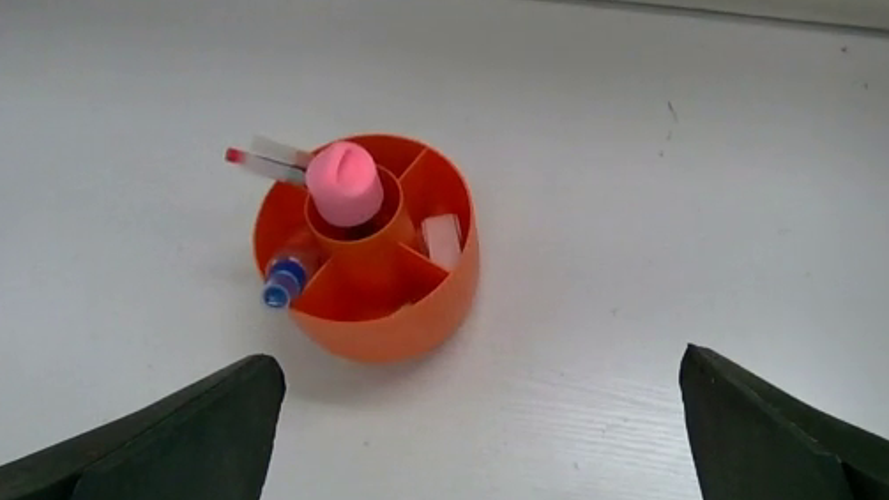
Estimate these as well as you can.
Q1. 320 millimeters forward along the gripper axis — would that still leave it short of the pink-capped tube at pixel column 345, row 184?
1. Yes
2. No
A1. 2. No

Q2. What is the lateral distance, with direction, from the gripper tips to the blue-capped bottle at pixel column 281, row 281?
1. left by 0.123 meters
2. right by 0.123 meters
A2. 1. left by 0.123 meters

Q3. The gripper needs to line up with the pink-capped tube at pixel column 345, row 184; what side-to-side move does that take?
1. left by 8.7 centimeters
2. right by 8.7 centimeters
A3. 1. left by 8.7 centimeters

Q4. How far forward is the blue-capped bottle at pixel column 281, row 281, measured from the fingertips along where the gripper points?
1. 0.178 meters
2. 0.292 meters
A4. 1. 0.178 meters

